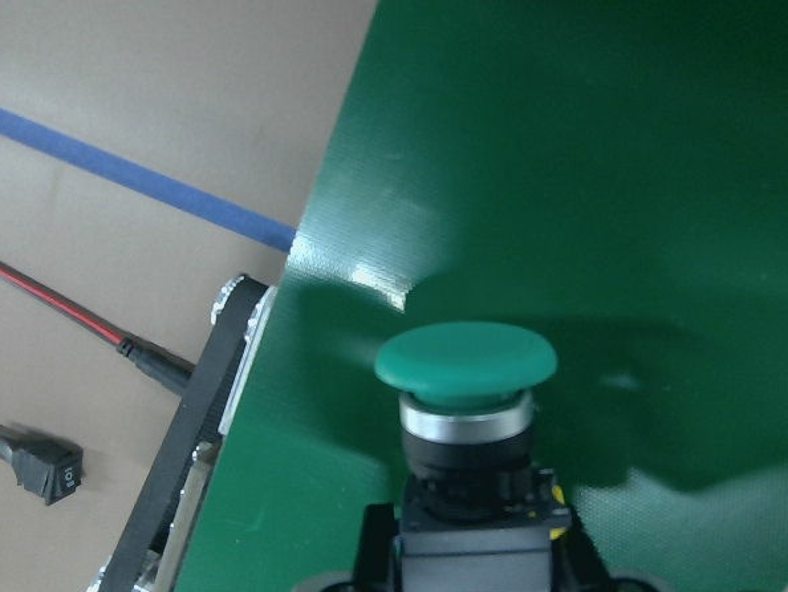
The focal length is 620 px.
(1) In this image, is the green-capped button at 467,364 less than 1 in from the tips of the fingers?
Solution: No.
